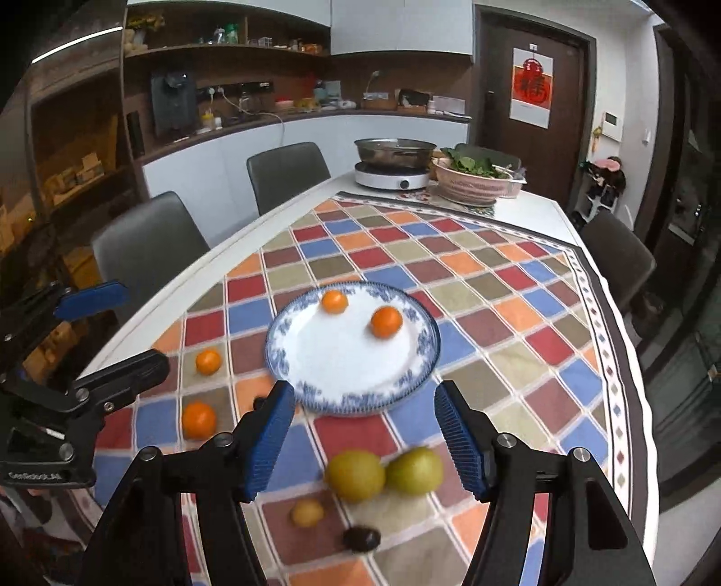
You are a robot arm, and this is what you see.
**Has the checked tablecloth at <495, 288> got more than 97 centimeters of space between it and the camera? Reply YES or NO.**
NO.

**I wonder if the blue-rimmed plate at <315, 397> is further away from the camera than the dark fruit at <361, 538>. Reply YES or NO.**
YES.

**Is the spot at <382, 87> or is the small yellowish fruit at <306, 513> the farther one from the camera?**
spot at <382, 87>

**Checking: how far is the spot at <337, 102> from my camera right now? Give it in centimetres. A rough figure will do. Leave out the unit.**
176

